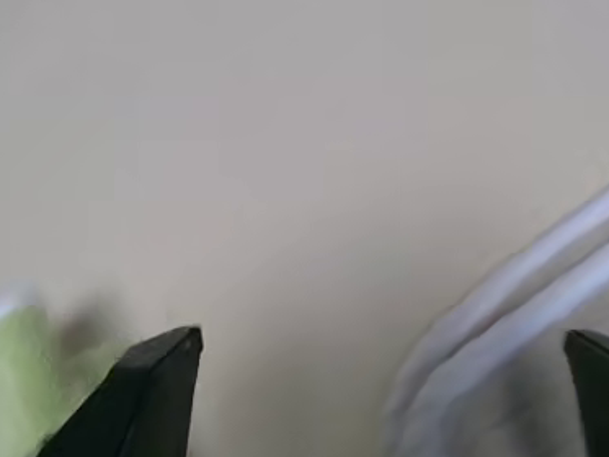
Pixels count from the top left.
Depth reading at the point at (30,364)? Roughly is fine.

Maybe 7 in.

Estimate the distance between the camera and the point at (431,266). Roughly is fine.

I'd estimate 9 in.

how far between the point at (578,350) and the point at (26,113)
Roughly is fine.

Roughly 11 in.

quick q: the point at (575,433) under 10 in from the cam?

Yes.

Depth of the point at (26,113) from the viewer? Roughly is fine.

Approximately 13 in.

